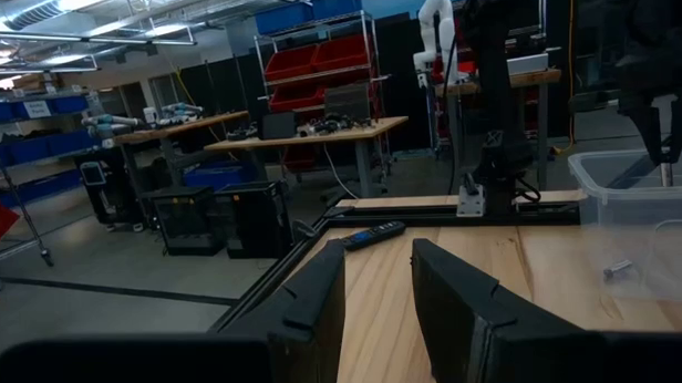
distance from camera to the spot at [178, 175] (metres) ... 3.392
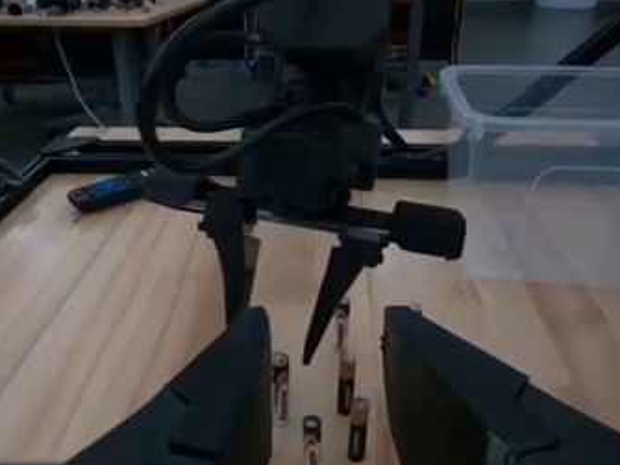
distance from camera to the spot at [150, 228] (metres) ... 0.616
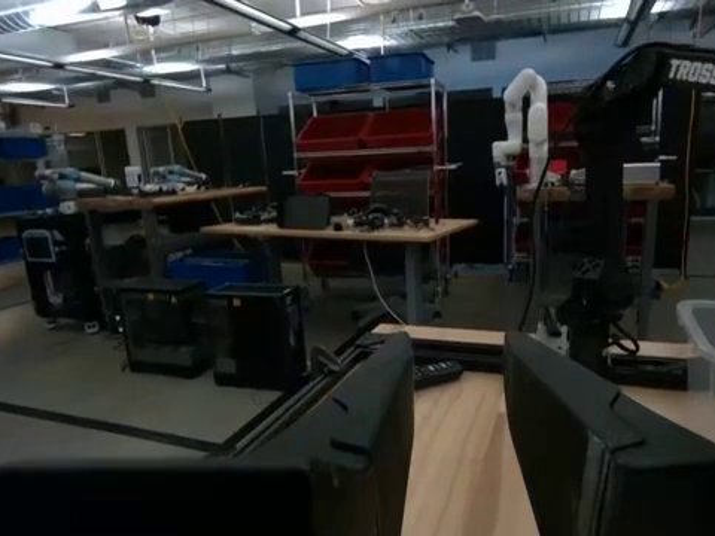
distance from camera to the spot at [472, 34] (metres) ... 4.812
